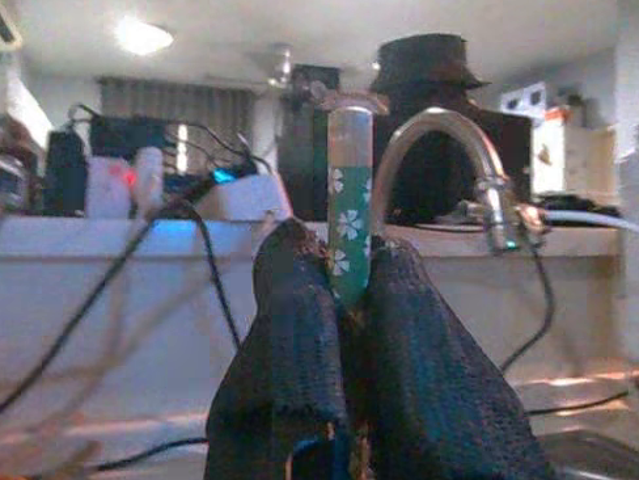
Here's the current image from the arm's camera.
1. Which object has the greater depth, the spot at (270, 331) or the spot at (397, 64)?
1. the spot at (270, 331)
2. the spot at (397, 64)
2. the spot at (397, 64)
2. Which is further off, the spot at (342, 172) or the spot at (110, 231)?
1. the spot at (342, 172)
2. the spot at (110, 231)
2. the spot at (110, 231)
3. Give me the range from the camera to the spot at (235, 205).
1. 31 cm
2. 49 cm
2. 49 cm
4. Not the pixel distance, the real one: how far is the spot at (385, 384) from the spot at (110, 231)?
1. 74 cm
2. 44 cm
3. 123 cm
2. 44 cm
